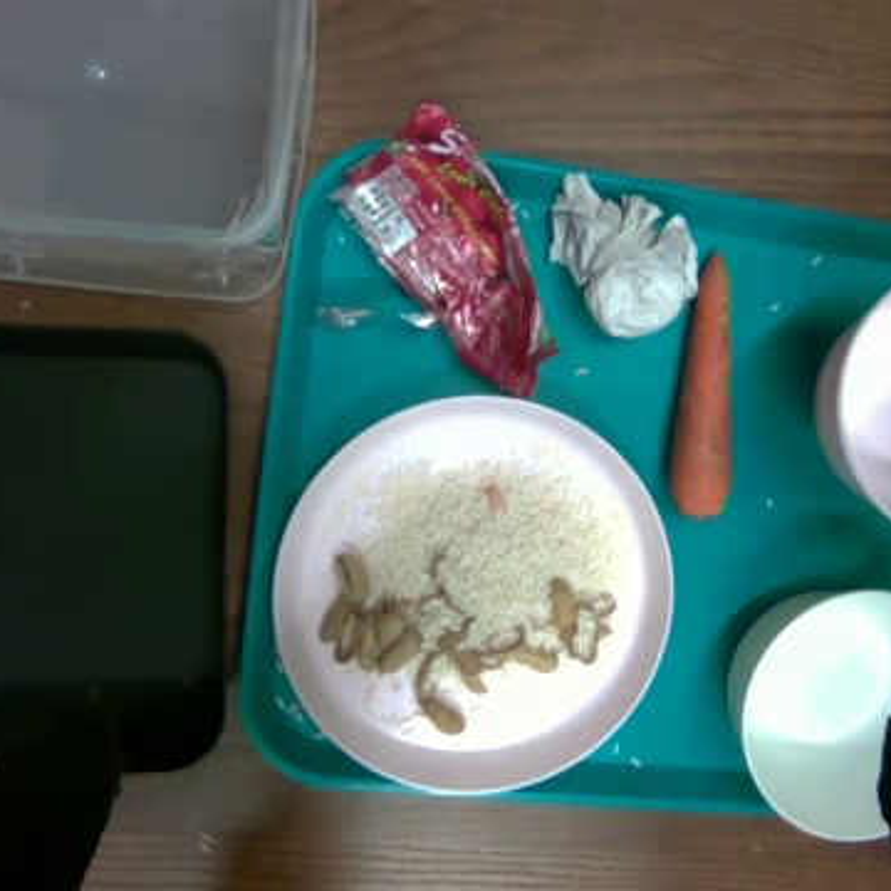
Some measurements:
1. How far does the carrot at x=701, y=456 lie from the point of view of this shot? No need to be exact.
38 cm.
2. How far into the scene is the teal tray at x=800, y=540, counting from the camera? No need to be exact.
42 cm.
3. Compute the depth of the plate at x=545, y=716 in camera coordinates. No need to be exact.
39 cm.
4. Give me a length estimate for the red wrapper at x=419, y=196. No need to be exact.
12 cm.
